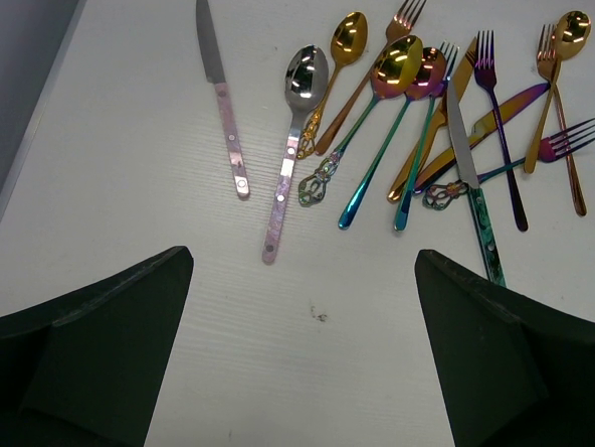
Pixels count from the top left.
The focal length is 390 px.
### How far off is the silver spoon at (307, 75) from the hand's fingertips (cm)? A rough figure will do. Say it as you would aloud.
twenty-six centimetres

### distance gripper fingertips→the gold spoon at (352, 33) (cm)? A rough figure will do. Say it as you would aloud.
thirty-one centimetres

